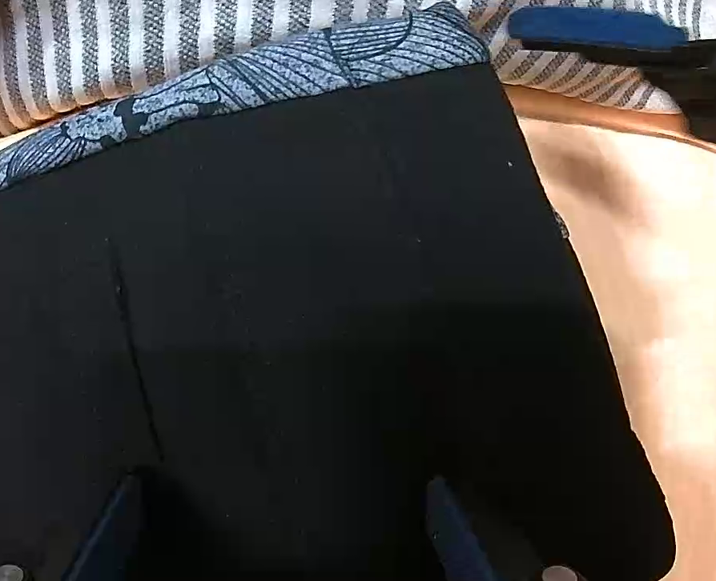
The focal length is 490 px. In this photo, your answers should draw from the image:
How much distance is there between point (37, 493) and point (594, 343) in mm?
173

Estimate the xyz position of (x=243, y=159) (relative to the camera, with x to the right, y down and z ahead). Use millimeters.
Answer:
(-34, -41, 148)

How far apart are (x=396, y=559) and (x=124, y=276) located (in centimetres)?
11.1

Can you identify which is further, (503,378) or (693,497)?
(693,497)

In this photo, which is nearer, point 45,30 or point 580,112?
point 45,30

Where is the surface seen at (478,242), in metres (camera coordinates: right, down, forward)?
(0.036, -0.015, 0.146)

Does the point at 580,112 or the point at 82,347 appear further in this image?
the point at 580,112

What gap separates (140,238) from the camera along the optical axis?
5.45 inches

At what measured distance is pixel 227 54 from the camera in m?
0.186

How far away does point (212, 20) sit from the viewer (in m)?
0.173

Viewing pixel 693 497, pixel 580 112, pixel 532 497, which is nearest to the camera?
pixel 532 497

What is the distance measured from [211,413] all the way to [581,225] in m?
0.215

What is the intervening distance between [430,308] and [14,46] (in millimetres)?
198

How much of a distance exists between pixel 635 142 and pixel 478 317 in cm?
23.9

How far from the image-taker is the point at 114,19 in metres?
0.161

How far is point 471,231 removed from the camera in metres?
0.147

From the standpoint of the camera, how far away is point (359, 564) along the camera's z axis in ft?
0.373

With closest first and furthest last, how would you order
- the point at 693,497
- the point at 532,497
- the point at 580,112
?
the point at 532,497 < the point at 693,497 < the point at 580,112

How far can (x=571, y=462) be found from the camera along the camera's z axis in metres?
0.126

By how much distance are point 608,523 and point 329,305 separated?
105 millimetres

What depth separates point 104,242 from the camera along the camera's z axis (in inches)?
5.41

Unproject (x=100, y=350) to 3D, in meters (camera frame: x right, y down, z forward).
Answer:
(-0.073, 0.016, 0.127)

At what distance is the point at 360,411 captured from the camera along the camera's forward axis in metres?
0.127
